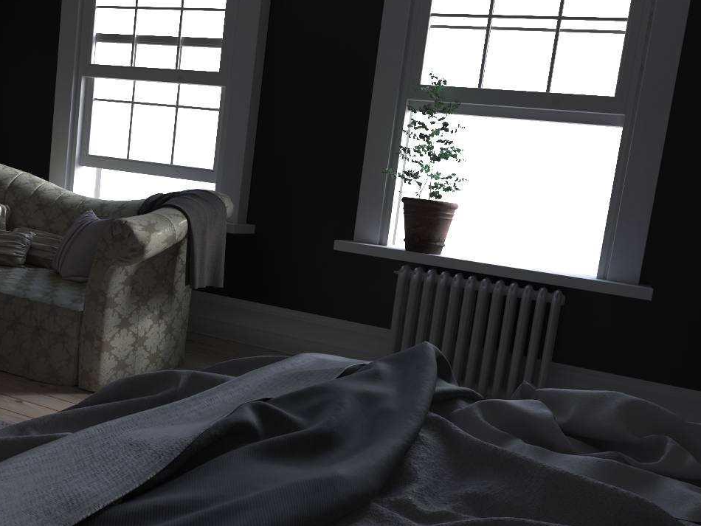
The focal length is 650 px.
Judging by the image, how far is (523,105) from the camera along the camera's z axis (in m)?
4.11

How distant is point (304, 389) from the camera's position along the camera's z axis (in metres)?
1.46

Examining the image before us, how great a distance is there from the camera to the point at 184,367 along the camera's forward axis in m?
4.16

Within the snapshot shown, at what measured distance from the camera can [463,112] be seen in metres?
4.30

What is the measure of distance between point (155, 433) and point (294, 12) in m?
4.16

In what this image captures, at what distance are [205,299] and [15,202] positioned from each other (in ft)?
5.10

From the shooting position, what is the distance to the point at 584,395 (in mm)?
1578

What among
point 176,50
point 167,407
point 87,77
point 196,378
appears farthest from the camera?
point 87,77

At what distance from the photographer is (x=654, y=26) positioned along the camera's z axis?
3.79 meters

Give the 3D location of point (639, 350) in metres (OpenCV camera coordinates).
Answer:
(1.79, 0.54, 4.02)

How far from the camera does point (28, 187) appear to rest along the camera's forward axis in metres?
4.94

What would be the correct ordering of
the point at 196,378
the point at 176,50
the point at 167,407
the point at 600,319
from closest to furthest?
the point at 167,407 < the point at 196,378 < the point at 600,319 < the point at 176,50

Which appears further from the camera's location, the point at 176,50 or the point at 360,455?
the point at 176,50

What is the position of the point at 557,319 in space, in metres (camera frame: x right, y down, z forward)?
(1.25, 0.34, 3.93)

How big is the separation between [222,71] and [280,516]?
445 cm

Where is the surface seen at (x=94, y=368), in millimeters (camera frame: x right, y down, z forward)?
(-1349, 558, 3452)

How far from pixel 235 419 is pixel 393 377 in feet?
1.67

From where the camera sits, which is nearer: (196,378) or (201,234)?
(196,378)

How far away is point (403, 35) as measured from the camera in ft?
14.3

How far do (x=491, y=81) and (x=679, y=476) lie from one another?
331cm

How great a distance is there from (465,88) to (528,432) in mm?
3155

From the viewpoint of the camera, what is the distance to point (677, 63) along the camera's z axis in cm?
376

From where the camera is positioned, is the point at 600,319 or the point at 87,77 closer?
the point at 600,319
